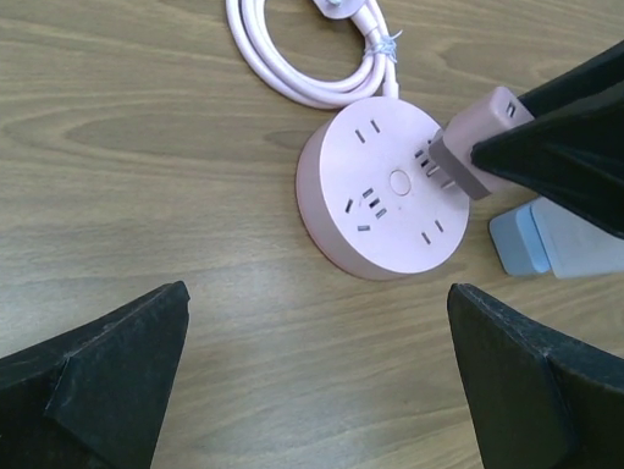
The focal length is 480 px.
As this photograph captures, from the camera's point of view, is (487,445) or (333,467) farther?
(333,467)

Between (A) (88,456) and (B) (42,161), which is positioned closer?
(A) (88,456)

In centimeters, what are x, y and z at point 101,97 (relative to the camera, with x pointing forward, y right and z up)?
(22.7, -9.8, 6.4)

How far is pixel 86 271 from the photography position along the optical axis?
8.23 inches

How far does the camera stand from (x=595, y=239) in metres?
0.274

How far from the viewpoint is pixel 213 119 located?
0.818ft

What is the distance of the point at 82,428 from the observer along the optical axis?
0.091 meters

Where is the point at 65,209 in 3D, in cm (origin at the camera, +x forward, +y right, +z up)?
(21.1, -10.6, 1.1)

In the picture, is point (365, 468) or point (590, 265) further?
point (590, 265)

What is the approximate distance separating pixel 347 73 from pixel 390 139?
6.1 cm

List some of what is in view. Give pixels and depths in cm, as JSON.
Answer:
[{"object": "small grey block", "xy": [572, 239], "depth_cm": 28.8}]

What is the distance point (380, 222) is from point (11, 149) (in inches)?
6.69

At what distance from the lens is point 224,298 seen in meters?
0.233

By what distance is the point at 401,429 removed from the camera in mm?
262

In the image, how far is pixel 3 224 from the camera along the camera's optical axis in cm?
19.9

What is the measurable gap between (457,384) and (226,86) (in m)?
0.218

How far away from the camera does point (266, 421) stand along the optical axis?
0.230 m

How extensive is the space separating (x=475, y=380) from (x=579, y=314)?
275 millimetres
